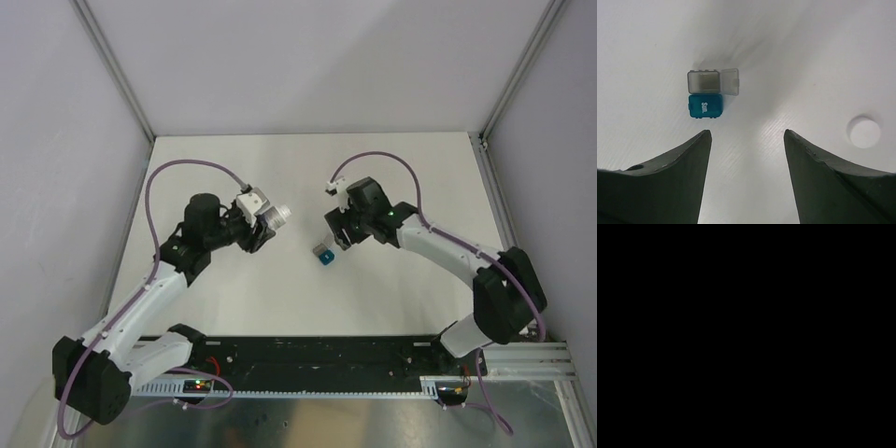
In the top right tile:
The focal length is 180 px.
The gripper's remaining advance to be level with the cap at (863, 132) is 5.0 centimetres.
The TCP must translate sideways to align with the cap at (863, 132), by 15.4 centimetres to the right.
